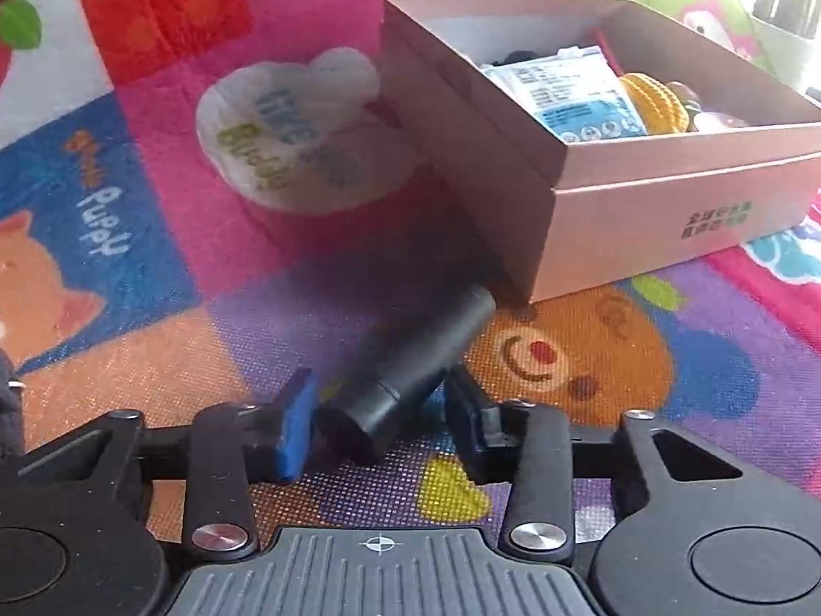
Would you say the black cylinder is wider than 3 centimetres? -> No
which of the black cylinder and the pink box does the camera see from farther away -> pink box
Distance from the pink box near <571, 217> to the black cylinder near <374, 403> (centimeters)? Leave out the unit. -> 9.6
